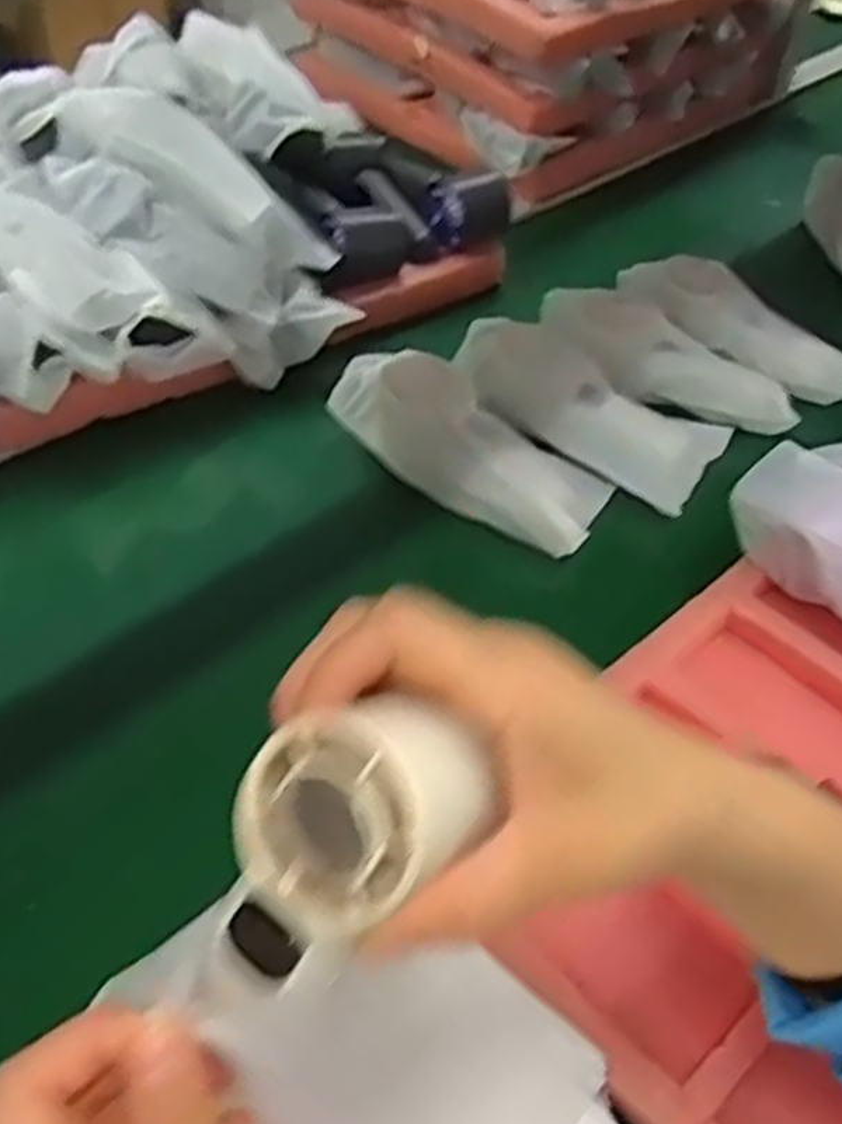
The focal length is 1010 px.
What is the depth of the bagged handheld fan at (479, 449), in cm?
66.0
